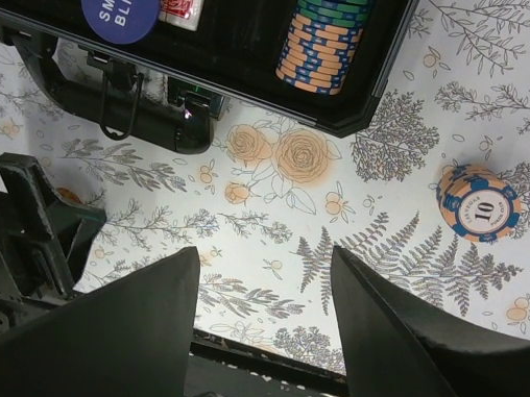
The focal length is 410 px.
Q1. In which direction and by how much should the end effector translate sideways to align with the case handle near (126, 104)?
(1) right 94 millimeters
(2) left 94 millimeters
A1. 2

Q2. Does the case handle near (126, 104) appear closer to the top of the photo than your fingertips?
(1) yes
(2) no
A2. 1

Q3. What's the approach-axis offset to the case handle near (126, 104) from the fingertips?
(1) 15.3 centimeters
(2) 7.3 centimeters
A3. 1

